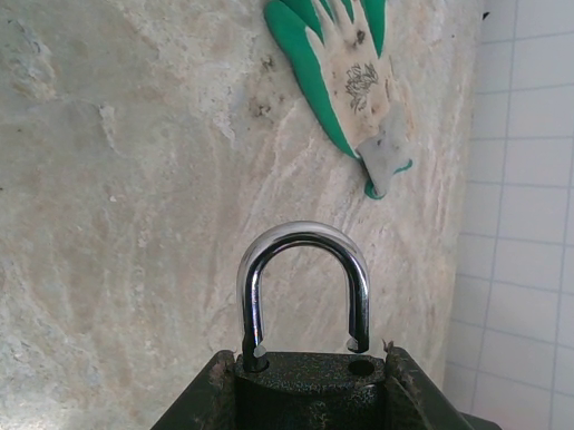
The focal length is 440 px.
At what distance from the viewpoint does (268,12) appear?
0.970ft

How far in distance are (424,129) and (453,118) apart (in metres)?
0.08

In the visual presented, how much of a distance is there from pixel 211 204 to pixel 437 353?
1.383 feet

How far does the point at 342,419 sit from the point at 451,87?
0.52 metres

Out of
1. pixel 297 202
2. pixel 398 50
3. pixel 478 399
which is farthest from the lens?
pixel 478 399

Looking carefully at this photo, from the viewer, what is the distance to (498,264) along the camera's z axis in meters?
0.63

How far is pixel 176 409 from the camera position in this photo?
68mm

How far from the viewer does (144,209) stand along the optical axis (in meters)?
0.24

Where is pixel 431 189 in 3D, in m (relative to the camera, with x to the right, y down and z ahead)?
(0.171, -0.030, 0.511)

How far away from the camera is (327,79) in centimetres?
32.8

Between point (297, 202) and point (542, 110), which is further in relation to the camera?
point (542, 110)

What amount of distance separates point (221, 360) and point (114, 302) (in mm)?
172

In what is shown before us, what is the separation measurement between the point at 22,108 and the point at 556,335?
645 mm

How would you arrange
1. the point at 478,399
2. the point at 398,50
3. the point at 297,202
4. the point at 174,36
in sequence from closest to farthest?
the point at 174,36, the point at 297,202, the point at 398,50, the point at 478,399

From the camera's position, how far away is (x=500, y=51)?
0.65m

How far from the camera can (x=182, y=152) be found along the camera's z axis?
261mm

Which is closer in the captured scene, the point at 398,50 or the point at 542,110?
the point at 398,50

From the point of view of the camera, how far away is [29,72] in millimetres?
200

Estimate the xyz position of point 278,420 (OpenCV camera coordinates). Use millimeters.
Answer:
(-2, 41, 86)

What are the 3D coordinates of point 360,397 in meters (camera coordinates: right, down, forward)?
(0.015, 0.036, 0.086)

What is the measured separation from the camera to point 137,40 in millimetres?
235

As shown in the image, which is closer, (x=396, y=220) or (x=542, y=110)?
(x=396, y=220)

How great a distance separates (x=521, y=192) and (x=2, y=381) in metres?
0.63
